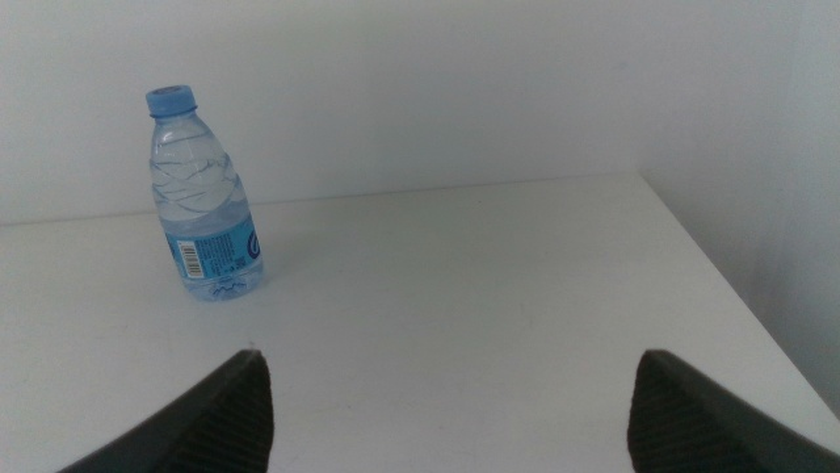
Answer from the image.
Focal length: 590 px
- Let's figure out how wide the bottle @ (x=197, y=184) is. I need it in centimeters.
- 6.4 cm
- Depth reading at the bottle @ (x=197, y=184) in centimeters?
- 43.9 cm
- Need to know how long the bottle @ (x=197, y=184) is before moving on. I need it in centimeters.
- 16.7 cm
